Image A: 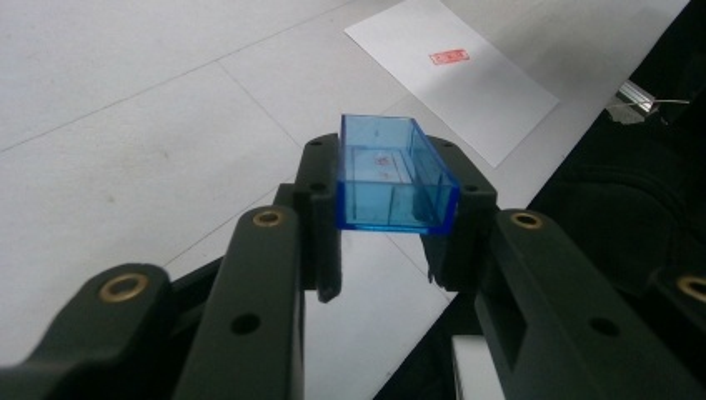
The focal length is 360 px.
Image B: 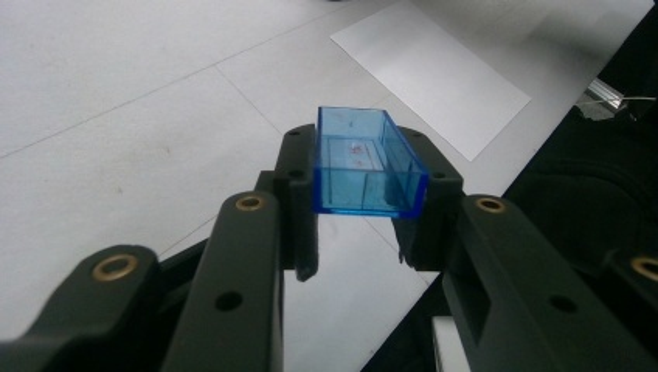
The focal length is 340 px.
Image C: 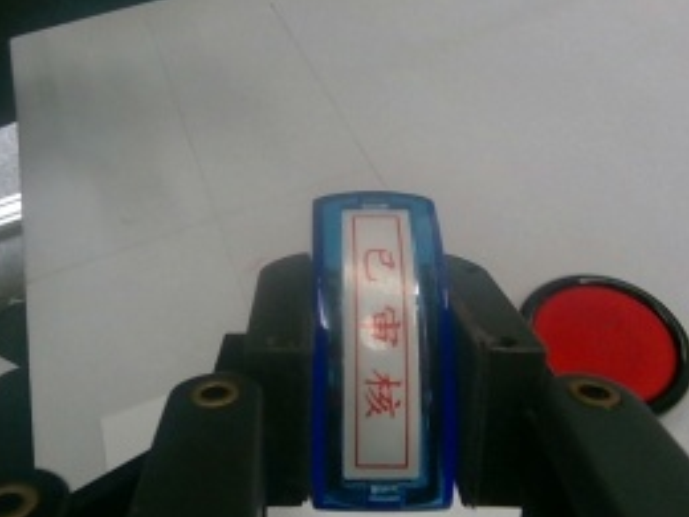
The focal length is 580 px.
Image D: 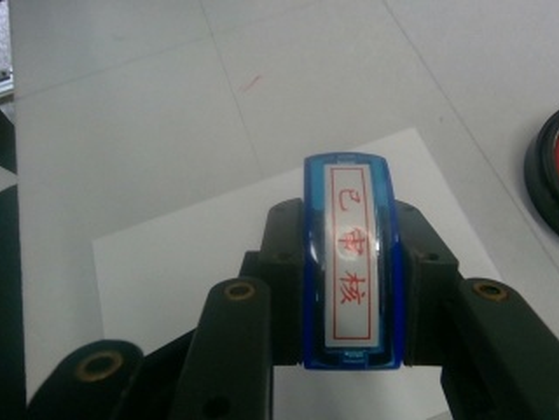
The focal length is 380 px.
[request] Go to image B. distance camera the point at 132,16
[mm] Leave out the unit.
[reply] 236
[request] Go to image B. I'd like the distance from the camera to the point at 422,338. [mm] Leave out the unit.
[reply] 193
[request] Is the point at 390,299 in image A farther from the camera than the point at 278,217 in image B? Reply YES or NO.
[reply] YES
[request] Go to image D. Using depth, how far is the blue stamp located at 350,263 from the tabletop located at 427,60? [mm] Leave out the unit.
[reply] 143
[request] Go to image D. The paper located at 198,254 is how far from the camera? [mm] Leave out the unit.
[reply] 157
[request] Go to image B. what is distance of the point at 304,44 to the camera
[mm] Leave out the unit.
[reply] 260
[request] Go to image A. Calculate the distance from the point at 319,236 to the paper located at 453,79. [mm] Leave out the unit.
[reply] 227
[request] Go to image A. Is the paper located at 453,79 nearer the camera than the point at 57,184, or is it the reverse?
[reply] point at 57,184
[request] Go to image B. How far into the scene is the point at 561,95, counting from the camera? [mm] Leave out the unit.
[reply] 304
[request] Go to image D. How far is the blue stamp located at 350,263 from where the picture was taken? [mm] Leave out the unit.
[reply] 79
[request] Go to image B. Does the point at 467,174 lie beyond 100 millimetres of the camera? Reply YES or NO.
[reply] YES
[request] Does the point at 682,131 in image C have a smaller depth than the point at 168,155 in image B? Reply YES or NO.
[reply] NO
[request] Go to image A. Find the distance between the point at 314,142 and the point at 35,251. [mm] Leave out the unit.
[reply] 134
